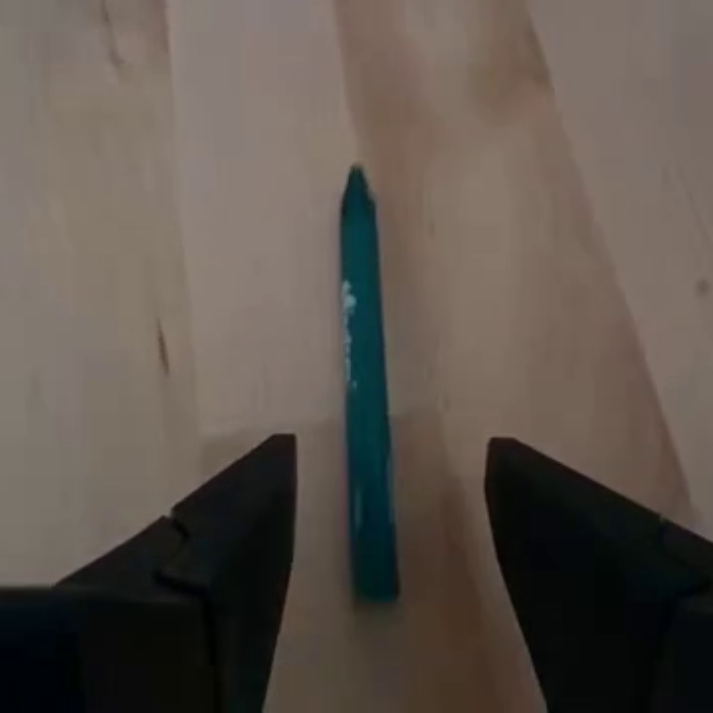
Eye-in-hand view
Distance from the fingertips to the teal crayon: 0.026 m.
